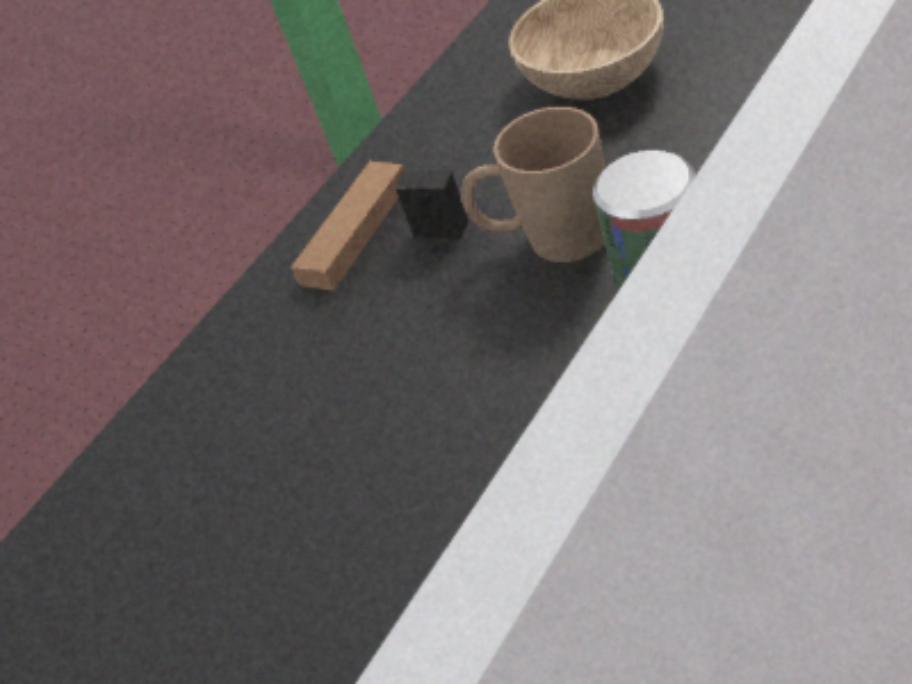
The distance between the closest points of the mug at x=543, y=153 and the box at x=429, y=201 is 2.7 cm.
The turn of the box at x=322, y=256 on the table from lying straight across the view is 63 degrees.
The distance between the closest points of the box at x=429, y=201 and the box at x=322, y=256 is 3.7 cm.
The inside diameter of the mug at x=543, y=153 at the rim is 7.7 cm.
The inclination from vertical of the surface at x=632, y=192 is 90 degrees.
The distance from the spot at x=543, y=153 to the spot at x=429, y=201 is 10.3 cm.
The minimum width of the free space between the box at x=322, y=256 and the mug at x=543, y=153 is 11.2 cm.
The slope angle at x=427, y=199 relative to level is 89 degrees.
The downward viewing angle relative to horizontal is 43 degrees.
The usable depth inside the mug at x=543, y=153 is 9.5 cm.
